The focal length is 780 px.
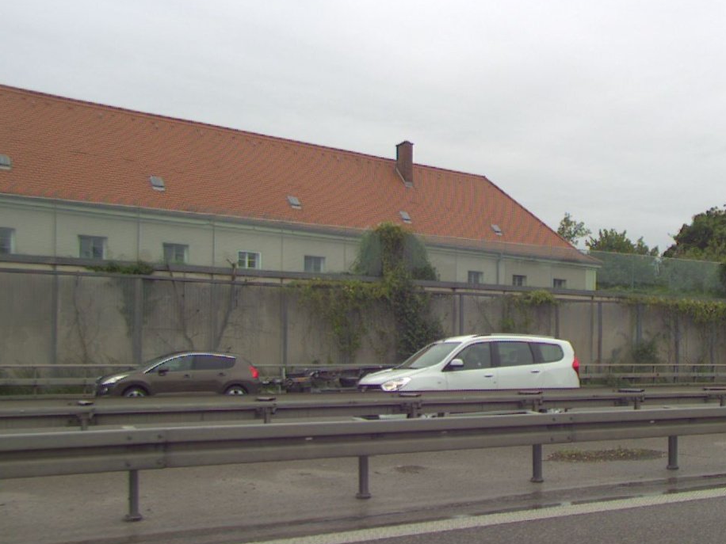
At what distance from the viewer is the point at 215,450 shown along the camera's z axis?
246 inches

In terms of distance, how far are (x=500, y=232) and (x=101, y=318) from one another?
24442 mm

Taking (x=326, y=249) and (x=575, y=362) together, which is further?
(x=326, y=249)

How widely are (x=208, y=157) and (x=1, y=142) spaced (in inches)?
342

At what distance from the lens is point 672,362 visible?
36627 millimetres

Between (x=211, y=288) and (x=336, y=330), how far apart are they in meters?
4.85

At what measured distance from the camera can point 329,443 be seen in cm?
661

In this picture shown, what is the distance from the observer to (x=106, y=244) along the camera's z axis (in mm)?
32044

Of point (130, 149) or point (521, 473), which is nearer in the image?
point (521, 473)

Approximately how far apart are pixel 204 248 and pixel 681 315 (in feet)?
75.9

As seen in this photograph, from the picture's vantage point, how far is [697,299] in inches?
1472

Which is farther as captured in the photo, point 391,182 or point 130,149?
point 391,182

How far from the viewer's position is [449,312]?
32.1 meters

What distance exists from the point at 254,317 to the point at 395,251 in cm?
637

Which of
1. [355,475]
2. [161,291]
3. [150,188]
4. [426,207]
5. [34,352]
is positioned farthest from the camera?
[426,207]

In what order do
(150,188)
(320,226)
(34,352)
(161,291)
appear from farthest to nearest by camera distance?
(320,226) > (150,188) > (161,291) > (34,352)

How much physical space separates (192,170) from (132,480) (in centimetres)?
2978

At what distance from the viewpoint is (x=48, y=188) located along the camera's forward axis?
3106cm

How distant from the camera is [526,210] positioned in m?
48.0

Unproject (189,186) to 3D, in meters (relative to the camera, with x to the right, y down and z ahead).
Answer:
(-7.39, -3.51, 35.26)

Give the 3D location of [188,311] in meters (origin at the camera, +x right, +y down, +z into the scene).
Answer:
(-5.97, 1.36, 27.68)

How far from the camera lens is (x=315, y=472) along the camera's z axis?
26.5 ft

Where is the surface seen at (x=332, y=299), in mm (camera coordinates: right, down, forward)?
(-1088, 1034, 29897)
